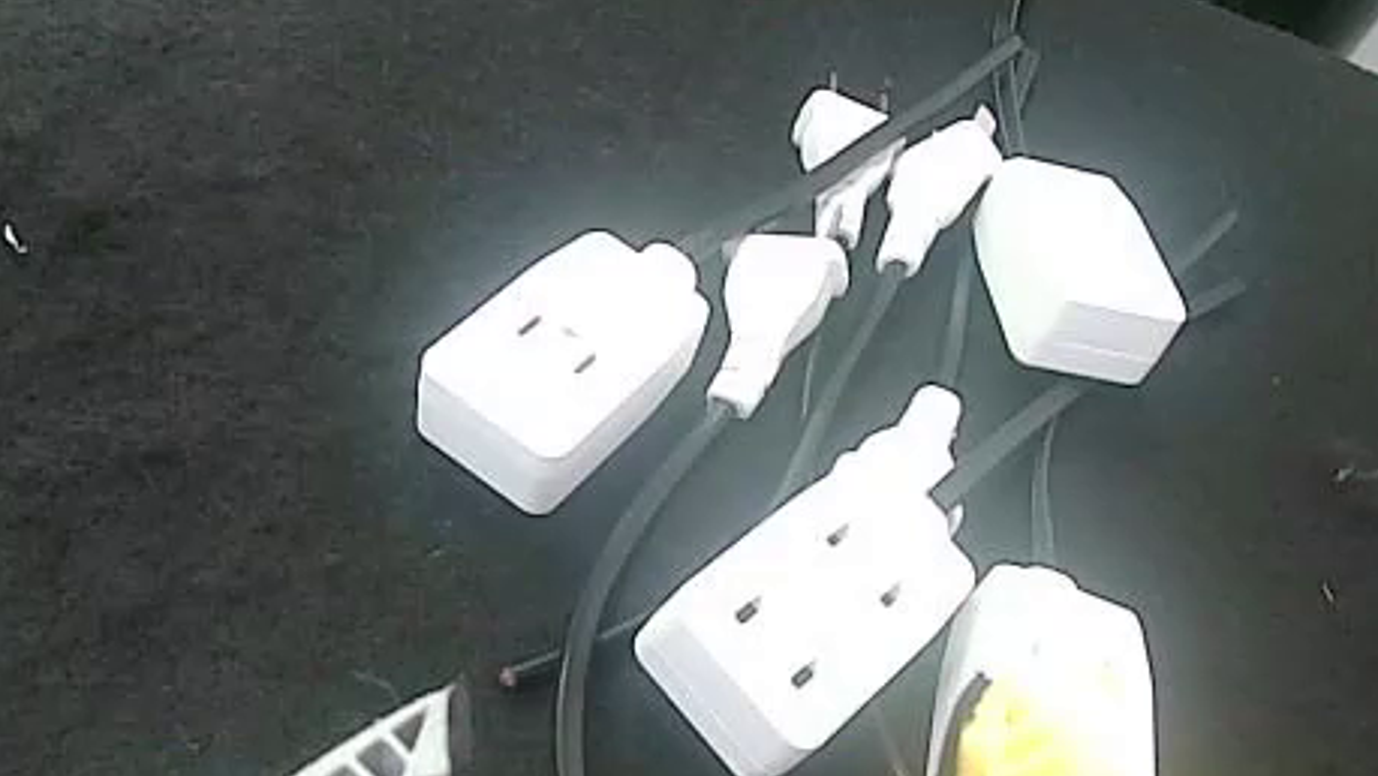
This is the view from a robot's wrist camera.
Any idea how far the double socket block at column 810, row 627 is from the single socket block at column 564, row 371?
around 6.0cm
What gripper opening do I need for the single socket block at column 564, row 371?
around 3.3cm
Find the distance between the double socket block at column 810, row 627 and the camera.
around 19.6cm
depth from camera for the single socket block at column 564, row 371
around 22.4cm
